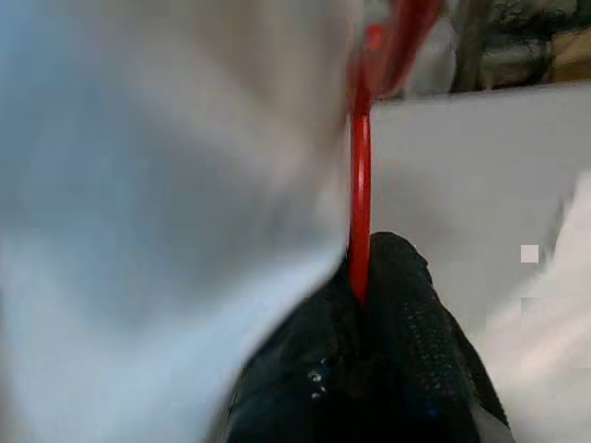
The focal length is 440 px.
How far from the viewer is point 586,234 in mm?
285

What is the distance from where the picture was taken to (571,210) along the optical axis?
312 millimetres

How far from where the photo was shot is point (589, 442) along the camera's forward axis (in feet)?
0.526

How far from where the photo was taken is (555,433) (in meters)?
0.163

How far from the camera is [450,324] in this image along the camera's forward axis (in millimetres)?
72

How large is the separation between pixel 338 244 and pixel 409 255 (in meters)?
0.015

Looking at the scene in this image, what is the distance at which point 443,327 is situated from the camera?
65mm

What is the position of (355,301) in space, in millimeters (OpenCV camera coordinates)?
(9, 12, 69)

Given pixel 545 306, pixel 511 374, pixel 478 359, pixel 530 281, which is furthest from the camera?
pixel 530 281

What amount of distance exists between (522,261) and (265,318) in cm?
28.1

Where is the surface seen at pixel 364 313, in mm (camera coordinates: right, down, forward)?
(11, 14, 69)

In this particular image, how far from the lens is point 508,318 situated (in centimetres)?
22.8

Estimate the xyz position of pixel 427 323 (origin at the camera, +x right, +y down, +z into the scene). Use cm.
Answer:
(1.9, 1.5, 6.4)

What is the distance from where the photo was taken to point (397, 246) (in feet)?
0.262

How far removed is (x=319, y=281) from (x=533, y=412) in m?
0.145

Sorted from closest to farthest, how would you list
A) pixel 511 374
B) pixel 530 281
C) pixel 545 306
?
pixel 511 374 → pixel 545 306 → pixel 530 281

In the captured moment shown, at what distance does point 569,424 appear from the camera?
0.541 feet

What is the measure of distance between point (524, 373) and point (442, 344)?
150 mm

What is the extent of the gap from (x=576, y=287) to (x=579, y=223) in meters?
0.077

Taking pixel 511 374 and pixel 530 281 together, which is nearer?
pixel 511 374

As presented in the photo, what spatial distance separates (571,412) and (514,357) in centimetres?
2.9

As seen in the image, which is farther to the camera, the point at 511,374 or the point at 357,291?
the point at 511,374

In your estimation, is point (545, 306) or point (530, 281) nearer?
point (545, 306)
